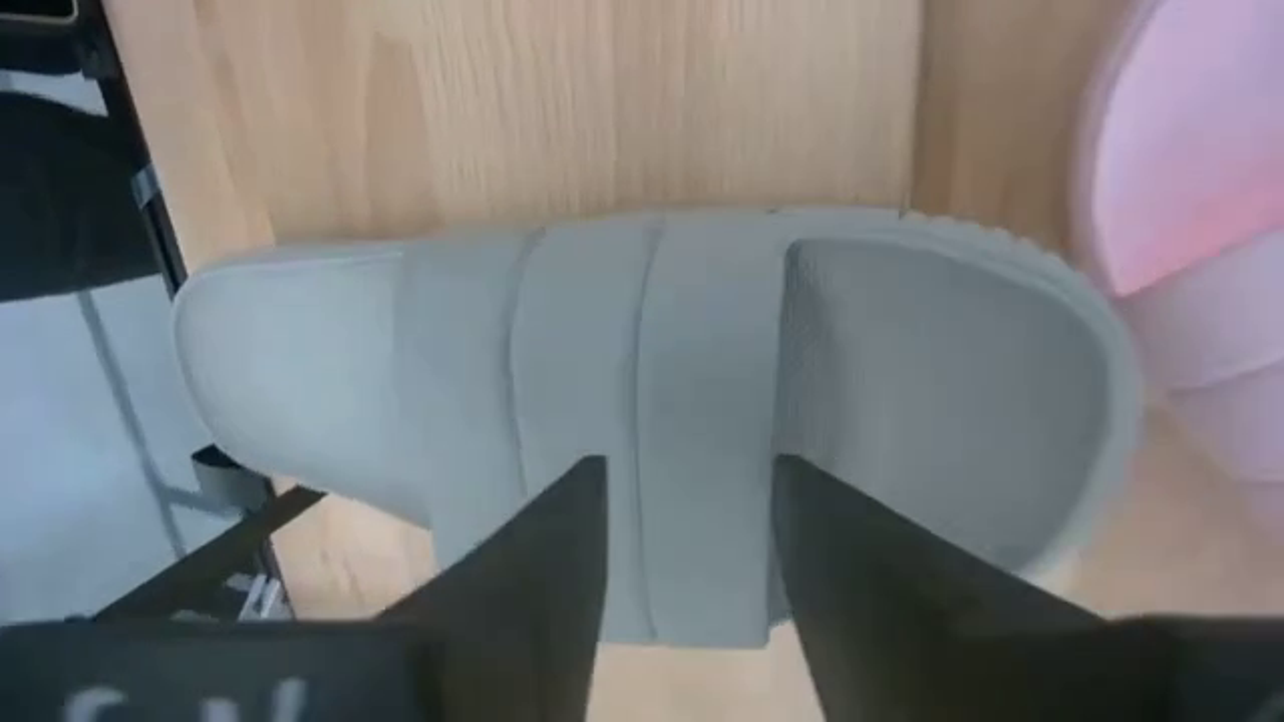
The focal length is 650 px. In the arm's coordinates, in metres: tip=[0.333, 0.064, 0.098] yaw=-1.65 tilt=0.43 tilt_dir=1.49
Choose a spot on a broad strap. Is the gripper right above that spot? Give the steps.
Broad strap: at (673, 402)
Spot straight below the gripper: (728, 434)
Offset right in the picture ≈ -0.011 m
Offset up in the picture ≈ 0.005 m
Picture right, in the arm's axes = (cos(yaw), sin(yaw)) = (cos(-1.65), sin(-1.65)) = (-0.079, -0.997)
Picture up, in the arm's axes = (-sin(yaw), cos(yaw)) = (0.997, -0.079)
Move = offset right · picture right + offset up · picture up = -0.011 · (-0.079, -0.997) + 0.005 · (0.997, -0.079) = (0.006, 0.011) m
Target = tip + move = (0.333, 0.064) + (0.006, 0.011) = (0.339, 0.075) m
Length of the move = √(0.006² + 0.011²) = 0.013 m
Lined up (within 0.02 m)? 0.013 < 0.02, so yes
